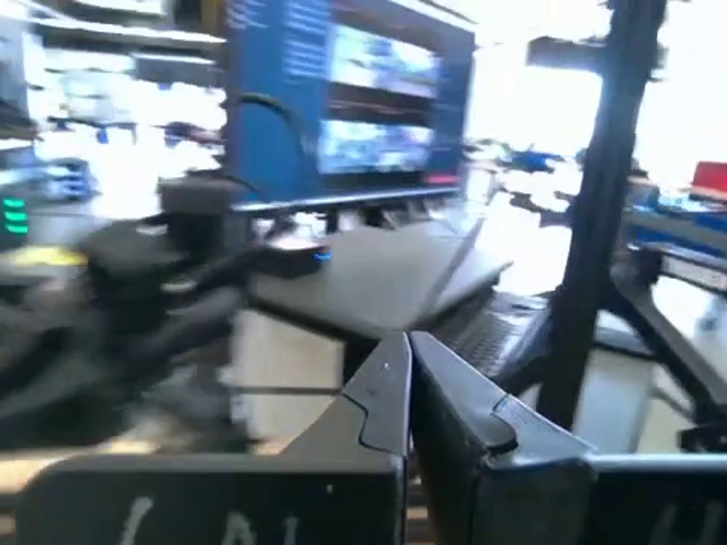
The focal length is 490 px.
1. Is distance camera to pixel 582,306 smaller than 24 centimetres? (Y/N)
N
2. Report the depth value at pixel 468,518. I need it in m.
Approx. 0.064 metres
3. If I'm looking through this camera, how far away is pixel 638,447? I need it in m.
Approx. 0.585 metres
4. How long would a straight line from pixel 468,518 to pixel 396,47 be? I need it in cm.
Approx. 94.1 centimetres
